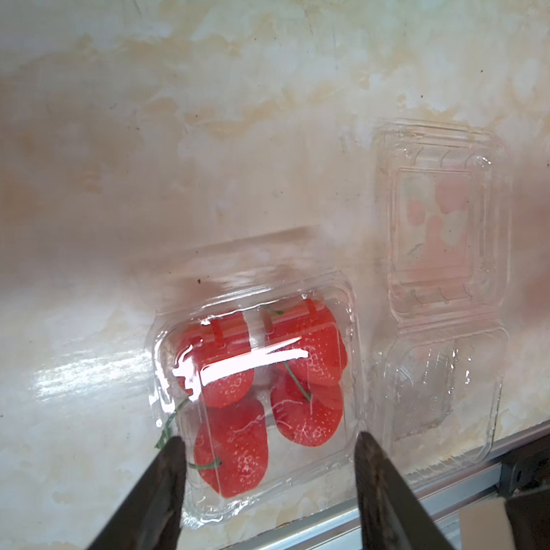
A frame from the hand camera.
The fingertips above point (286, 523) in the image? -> Yes
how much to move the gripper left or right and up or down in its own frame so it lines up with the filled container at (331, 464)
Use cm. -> Right 4.4 cm / down 12.8 cm
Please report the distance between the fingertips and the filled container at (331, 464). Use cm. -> 15.7 cm
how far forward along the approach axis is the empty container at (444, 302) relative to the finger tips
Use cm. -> 13.7 cm
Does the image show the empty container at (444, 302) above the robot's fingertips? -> Yes
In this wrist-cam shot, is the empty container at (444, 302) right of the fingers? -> Yes
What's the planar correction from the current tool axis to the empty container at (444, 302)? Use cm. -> Right 12.8 cm / down 4.2 cm
